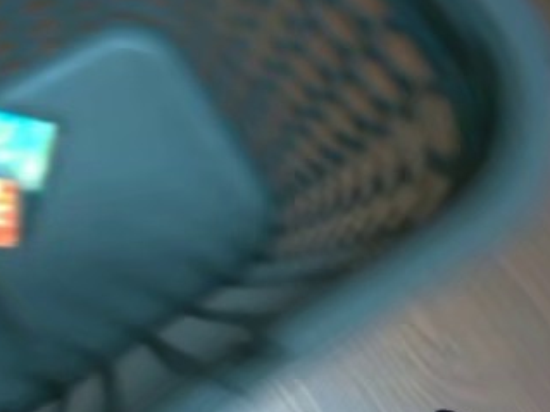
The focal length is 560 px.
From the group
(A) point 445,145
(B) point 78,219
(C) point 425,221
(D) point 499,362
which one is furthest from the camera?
(D) point 499,362

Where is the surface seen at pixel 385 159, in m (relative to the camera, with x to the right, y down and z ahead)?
(0.055, -0.023, 0.302)

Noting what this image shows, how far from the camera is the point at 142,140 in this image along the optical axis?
0.45 meters

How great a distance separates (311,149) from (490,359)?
0.27 m

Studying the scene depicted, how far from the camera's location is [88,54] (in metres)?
0.45

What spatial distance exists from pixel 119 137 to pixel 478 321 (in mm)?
343

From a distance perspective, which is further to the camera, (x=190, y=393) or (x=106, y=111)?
(x=106, y=111)

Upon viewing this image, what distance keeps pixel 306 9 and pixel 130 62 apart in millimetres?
200

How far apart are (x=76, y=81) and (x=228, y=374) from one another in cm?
33.9

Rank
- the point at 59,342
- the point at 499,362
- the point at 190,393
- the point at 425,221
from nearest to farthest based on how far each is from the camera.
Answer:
the point at 190,393, the point at 425,221, the point at 59,342, the point at 499,362

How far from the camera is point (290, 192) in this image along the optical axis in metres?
0.42

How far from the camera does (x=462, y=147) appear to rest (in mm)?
247

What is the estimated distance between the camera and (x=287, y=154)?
1.307 ft

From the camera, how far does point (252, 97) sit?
1.304 ft

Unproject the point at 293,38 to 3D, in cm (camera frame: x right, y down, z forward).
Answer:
(0.9, -9.4, 33.0)

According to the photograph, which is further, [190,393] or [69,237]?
[69,237]

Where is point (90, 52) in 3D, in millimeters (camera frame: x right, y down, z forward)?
(-150, -125, 447)

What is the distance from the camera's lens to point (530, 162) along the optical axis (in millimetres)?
217

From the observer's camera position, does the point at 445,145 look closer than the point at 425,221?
No

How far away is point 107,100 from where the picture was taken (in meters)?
0.45

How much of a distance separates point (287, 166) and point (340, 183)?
0.07 meters

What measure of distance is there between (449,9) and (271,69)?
0.468 ft

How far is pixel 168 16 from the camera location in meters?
0.43
